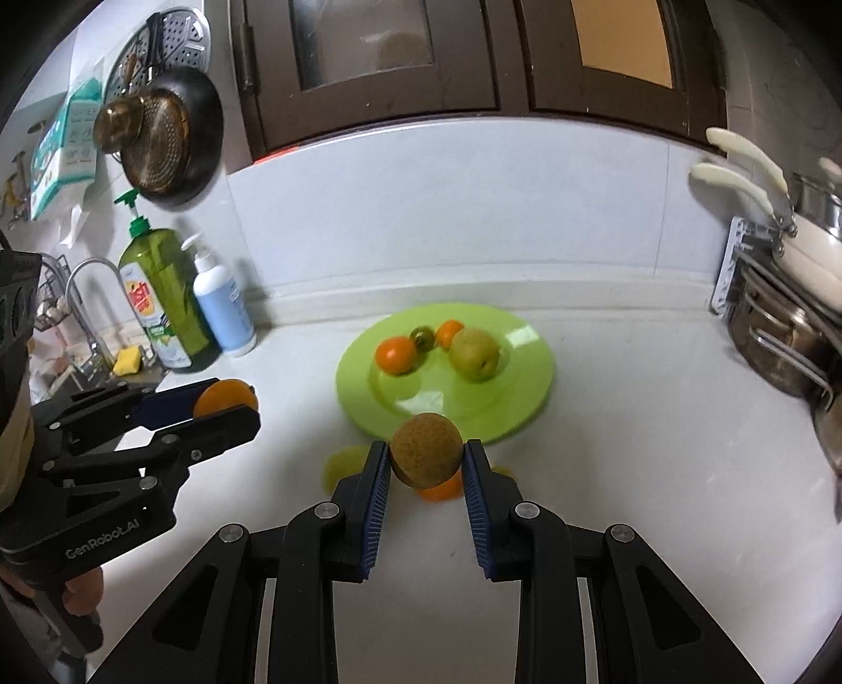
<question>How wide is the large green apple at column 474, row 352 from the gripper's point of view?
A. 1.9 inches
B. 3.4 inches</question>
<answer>A. 1.9 inches</answer>
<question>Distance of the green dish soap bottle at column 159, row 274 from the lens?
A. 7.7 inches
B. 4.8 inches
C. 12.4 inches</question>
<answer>C. 12.4 inches</answer>
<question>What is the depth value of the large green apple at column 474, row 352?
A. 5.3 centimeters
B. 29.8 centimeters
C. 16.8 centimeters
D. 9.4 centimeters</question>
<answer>B. 29.8 centimeters</answer>
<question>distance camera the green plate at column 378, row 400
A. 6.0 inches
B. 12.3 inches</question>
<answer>B. 12.3 inches</answer>
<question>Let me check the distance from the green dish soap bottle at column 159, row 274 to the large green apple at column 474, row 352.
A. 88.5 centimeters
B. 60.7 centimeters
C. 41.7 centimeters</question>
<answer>C. 41.7 centimeters</answer>
